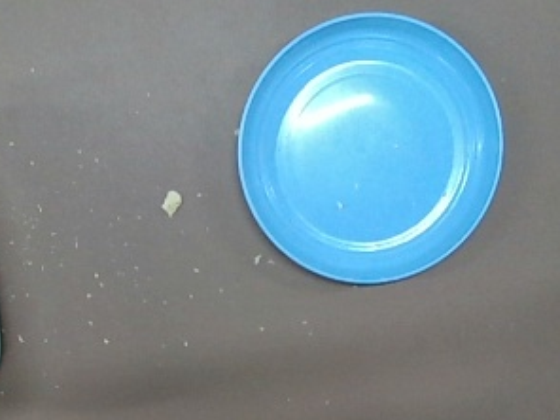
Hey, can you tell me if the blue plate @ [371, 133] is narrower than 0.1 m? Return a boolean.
False
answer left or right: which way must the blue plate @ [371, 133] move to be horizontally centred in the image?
Left.
